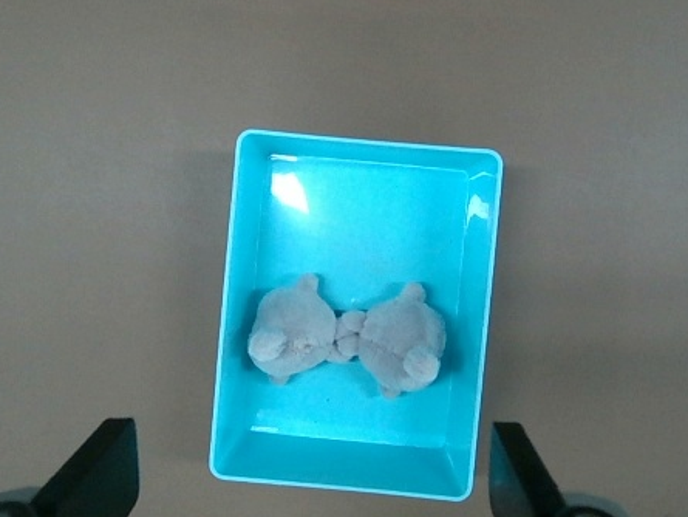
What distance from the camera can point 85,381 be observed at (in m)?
0.657

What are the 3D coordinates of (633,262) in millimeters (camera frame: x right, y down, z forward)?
(311, 4, 640)

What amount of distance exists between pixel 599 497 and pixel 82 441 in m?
0.564

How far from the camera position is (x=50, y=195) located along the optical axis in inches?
25.44

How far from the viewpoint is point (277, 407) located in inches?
25.82

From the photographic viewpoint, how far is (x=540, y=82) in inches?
24.83

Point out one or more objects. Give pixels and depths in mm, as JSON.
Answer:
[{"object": "blue container", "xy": [228, 318], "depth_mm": 561}]

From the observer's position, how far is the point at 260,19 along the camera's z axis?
0.632 meters

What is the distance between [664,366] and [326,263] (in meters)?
0.381

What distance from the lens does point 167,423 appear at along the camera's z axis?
65.9cm

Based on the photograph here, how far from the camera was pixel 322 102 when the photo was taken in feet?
2.087

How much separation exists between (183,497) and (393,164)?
1.397 ft

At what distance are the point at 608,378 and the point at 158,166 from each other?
53.6cm

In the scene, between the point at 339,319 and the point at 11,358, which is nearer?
the point at 339,319

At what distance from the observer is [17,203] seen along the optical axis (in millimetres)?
647

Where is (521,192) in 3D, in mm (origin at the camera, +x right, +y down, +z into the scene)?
(191, -71, 638)
